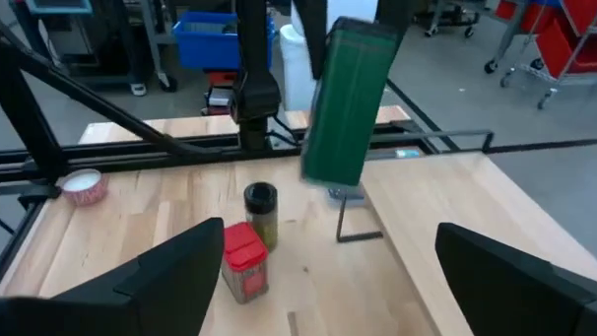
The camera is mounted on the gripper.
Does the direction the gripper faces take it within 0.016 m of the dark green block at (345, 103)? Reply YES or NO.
NO

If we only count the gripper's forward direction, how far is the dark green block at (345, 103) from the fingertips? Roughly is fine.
about 7 cm

